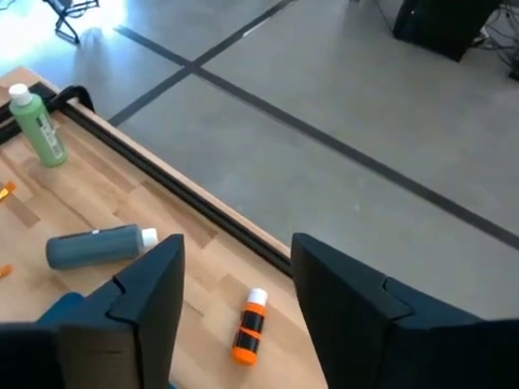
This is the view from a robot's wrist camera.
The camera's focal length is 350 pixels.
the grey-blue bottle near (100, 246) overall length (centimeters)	16
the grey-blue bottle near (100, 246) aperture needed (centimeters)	5
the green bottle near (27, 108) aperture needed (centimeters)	5
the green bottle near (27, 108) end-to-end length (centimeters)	16
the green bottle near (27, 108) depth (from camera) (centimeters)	55
